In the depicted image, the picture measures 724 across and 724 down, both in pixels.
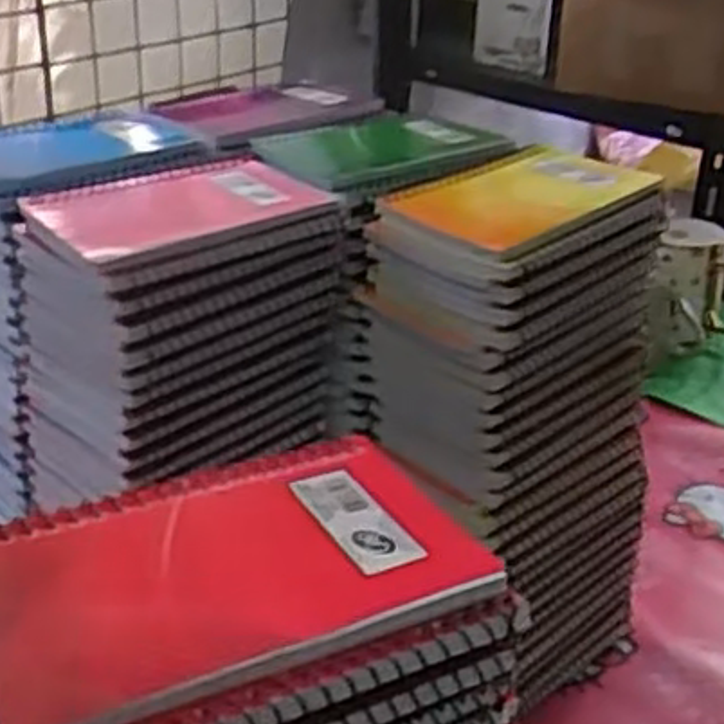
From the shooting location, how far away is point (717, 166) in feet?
3.548

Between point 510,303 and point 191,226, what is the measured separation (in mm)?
154

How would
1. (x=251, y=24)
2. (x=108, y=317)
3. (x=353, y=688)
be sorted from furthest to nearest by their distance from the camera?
(x=251, y=24)
(x=108, y=317)
(x=353, y=688)

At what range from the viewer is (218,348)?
0.550 metres

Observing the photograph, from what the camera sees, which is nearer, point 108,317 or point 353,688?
point 353,688

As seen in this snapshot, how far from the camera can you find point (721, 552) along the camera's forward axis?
2.532ft

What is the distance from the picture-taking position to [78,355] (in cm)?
53.1

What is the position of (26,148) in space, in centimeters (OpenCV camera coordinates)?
(-19.4, -12.3, 66.3)

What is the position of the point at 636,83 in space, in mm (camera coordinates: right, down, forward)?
(278, -281, 1154)

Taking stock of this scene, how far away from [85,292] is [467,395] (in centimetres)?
18.2

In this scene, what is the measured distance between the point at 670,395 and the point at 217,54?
0.628m

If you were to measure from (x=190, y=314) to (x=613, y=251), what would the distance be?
8.15 inches

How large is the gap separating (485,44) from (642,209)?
742 millimetres

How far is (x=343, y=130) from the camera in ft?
2.195

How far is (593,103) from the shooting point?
1.139 meters

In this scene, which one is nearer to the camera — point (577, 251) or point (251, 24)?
point (577, 251)

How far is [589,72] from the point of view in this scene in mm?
1196

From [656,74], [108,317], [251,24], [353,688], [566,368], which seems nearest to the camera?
[353,688]

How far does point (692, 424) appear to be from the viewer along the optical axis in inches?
35.45

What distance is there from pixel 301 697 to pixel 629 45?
997mm

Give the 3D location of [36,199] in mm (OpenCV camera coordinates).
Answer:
(-156, -78, 552)

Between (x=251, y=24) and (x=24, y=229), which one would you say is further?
(x=251, y=24)

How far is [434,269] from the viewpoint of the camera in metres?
0.538
